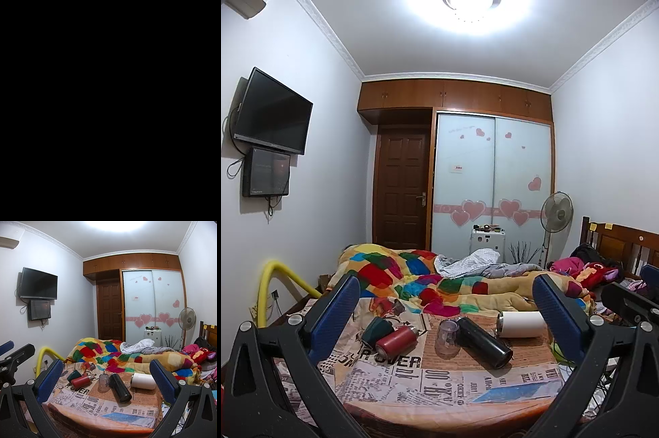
From the viewpoint of this shot, is the black flask at [484, 342] under 87 centimeters away? True or false? true
Please determine whether the fan at [556, 216] is closer to the camera than the dark green cup at [376, 330]. True or false? false
How far are the red bottle at [396, 341] and the colourful quilt at [432, 283] from each other? approx. 60.5 centimeters
How far off is the white cup at [521, 324] from whoever took this picture? approx. 50.4 centimeters
